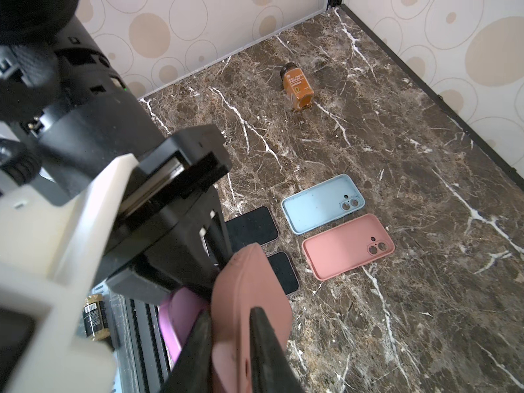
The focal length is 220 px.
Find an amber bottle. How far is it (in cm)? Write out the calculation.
Pixel: (297, 88)
Endpoints: (287, 65), (307, 107)
Span in the image = √((307 − 287)² + (107 − 65)²) = 47 px
Physical span ≈ 10.8 cm
Depth = focal length × physical span ÷ span in the image = 220 × 10.8 ÷ 47 = 50.6 cm
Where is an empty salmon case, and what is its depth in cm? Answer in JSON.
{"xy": [348, 245], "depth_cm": 41.0}
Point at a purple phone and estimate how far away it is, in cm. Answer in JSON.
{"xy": [174, 313], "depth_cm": 9.7}
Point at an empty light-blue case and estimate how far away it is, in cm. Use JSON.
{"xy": [322, 204], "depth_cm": 44.5}
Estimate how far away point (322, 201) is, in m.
0.45
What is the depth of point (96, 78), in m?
0.10
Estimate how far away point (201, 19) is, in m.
0.59
